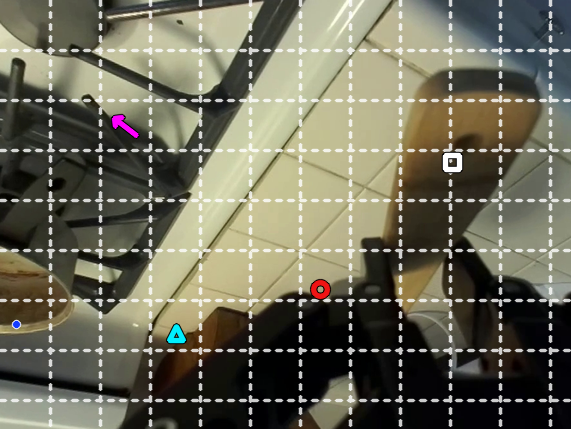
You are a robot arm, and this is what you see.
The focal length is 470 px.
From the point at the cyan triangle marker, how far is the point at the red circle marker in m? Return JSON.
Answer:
{"result_m": 0.214}
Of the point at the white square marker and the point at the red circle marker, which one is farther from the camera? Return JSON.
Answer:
{"result": "point at the red circle marker"}
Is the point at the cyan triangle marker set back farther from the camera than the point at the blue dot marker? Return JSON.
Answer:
{"result": true}
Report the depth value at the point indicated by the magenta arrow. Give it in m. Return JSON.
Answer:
{"result_m": 0.416}
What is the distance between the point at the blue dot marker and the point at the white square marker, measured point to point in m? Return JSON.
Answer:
{"result_m": 0.484}
